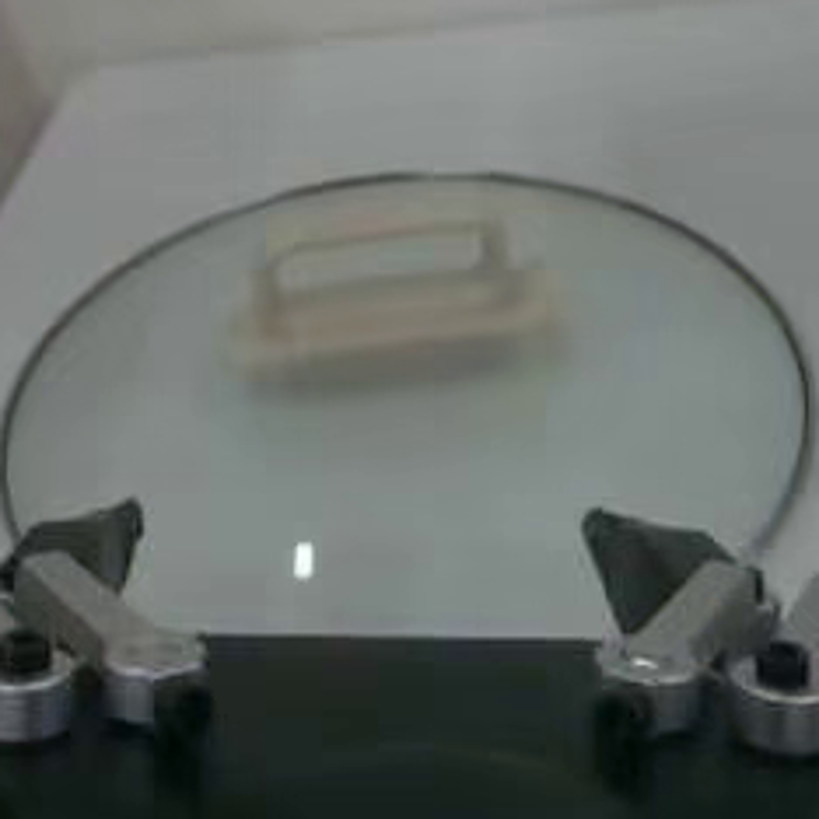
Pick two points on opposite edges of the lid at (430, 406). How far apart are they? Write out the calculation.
Physical size ~ 27.7 cm
Edge pixels: (8, 406), (810, 406)
Size in the image = 810 - 8 = 802 px
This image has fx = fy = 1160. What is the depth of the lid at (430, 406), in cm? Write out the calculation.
Distance from the camera = focal length * physical size / size in the image = 1160 * 27.7 / 802 = 40.1 cm
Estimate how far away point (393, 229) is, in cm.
37.5
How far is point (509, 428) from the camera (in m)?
0.38
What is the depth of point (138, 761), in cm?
14.0
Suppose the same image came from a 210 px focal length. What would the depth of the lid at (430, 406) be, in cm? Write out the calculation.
Distance from the camera = focal length * physical size / size in the image = 210 * 27.7 / 802 = 7.3 cm
